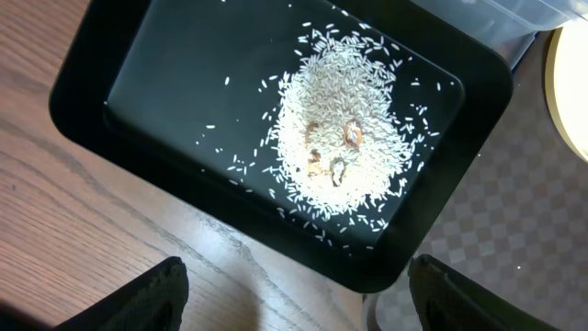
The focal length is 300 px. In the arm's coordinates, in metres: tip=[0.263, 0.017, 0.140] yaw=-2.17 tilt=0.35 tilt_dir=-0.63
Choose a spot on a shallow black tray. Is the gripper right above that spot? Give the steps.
Shallow black tray: pixel (168, 97)
Spot straight below the gripper: (293, 188)
Offset right in the image ≈ -0.100 m
Offset up in the image ≈ 0.071 m
Image right, in the arm's axes = (cos(yaw), sin(yaw)) = (cos(-2.17), sin(-2.17)) = (-0.564, -0.826)
Image up, in the arm's axes = (-sin(yaw), cos(yaw)) = (0.826, -0.564)
Move = offset right × image right + offset up × image up = -0.100 × (-0.564, -0.826) + 0.071 × (0.826, -0.564) = (0.115, 0.043) m
New position = tip + move = (0.263, 0.017) + (0.115, 0.043) = (0.378, 0.060) m
Distance to move = √(0.115² + 0.043²) = 0.123 m
Lined up (within 0.02 m)? 0.123 ≥ 0.02, so no
